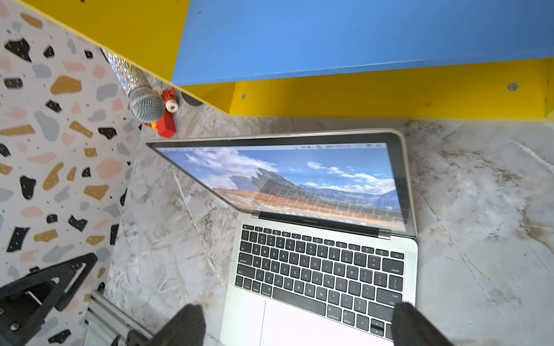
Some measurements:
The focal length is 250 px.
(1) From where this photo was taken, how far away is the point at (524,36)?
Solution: 17.1 centimetres.
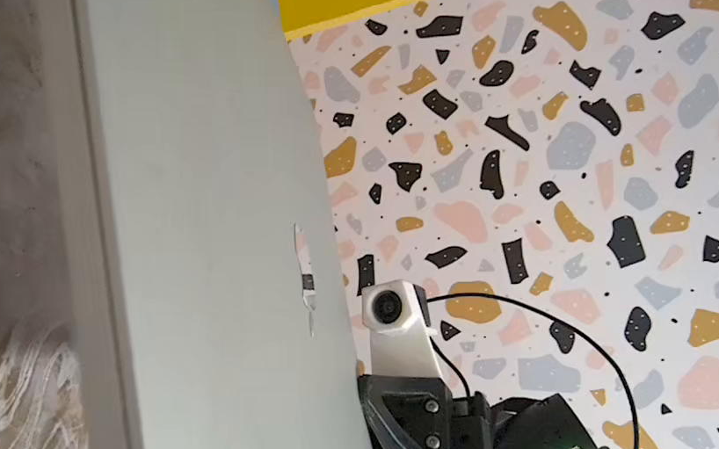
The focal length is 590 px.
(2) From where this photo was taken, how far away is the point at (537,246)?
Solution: 81.7 centimetres.
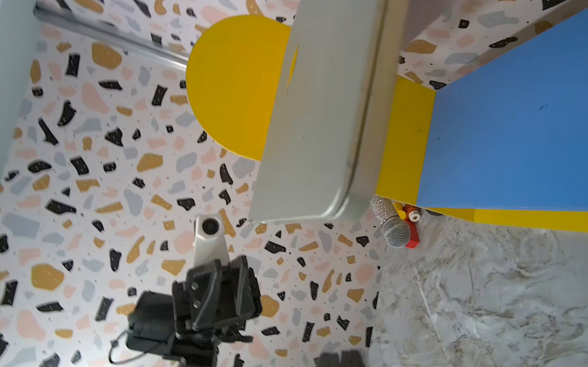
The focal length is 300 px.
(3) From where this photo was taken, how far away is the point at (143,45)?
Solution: 80.7 centimetres.
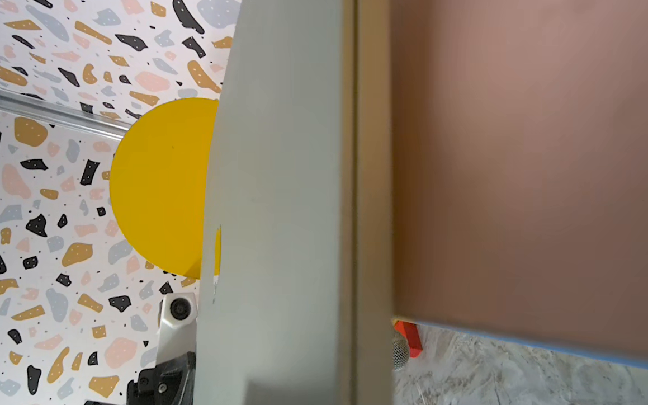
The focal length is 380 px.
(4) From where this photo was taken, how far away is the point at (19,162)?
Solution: 69.7 centimetres.
